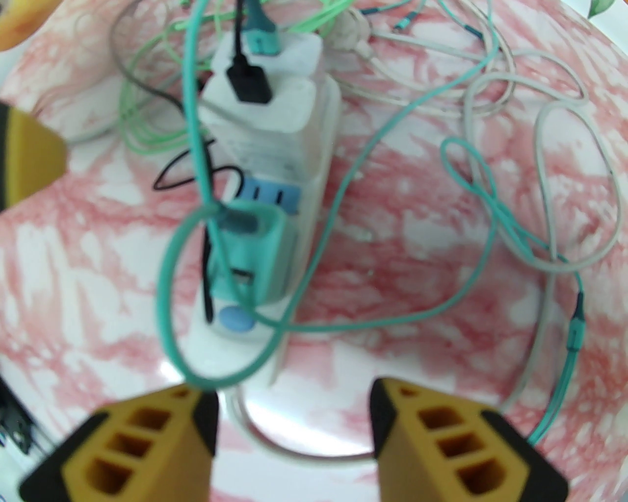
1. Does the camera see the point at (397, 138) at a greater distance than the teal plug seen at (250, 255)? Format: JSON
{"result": true}
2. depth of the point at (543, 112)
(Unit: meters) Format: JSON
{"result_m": 0.18}
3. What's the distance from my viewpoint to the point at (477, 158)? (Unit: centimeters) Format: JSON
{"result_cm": 19}
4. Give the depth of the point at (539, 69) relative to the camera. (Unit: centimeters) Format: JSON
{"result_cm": 20}
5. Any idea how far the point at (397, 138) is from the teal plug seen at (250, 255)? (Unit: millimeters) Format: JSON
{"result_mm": 134}
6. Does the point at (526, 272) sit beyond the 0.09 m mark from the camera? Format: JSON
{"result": true}
